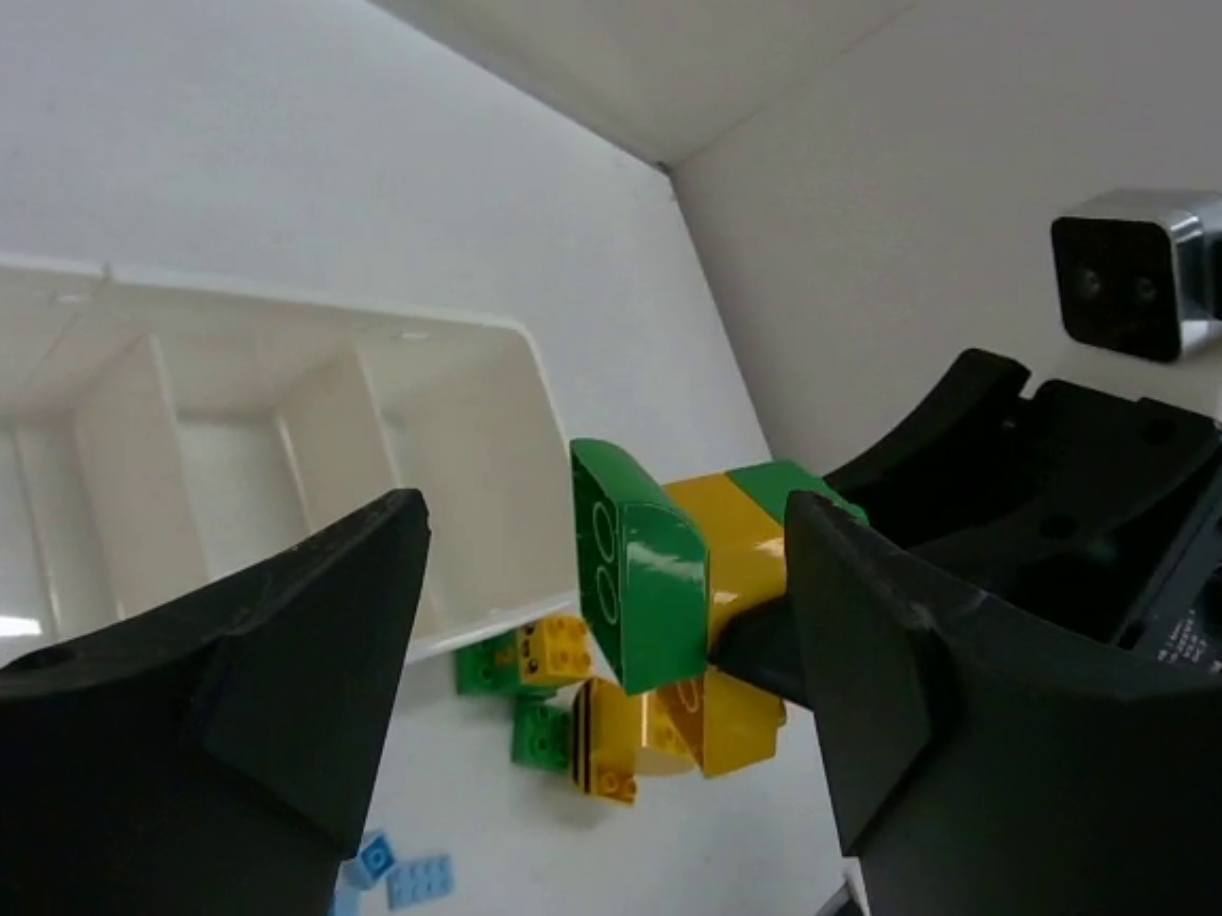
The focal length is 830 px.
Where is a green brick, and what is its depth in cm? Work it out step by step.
Pixel: (640, 549)
Edge pixels: (636, 462), (650, 689)
Size in the image = sqrt((650 - 636)^2 + (689 - 462)^2) = 227 px
Actual size ≈ 4.8 cm
Depth = focal length * actual size / size in the image = 830 * 4.8 / 227 = 17.6 cm
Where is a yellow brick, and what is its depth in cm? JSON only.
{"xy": [551, 645], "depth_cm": 40.5}
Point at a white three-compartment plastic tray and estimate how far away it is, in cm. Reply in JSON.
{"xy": [168, 428], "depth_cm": 27.5}
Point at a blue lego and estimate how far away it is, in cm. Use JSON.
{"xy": [423, 878], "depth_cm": 35.2}
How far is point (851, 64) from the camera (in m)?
0.868
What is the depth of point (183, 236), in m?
0.388
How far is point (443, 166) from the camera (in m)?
0.583
